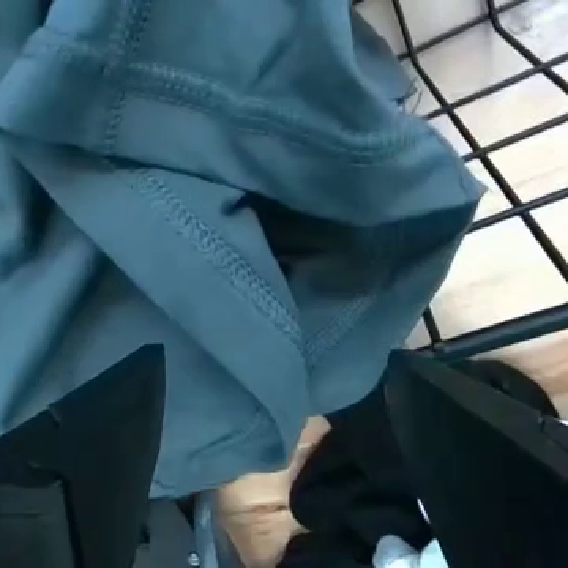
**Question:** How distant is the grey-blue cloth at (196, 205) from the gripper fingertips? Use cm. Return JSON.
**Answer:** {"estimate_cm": 4.3}

